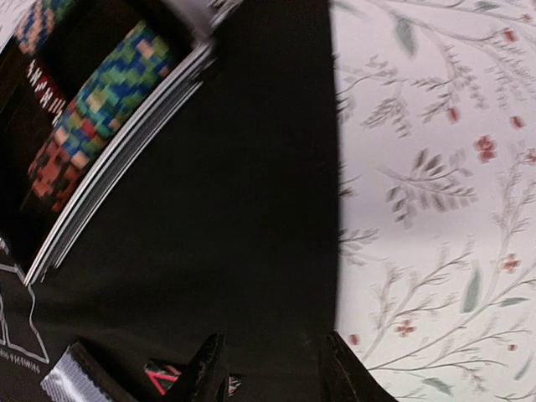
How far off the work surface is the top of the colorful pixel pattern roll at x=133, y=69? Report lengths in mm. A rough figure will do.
Approx. 43 millimetres.
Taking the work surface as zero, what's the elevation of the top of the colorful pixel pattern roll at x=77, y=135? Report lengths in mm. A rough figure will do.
Approx. 42 millimetres.
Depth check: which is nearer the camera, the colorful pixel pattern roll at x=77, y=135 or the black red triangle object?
The colorful pixel pattern roll.
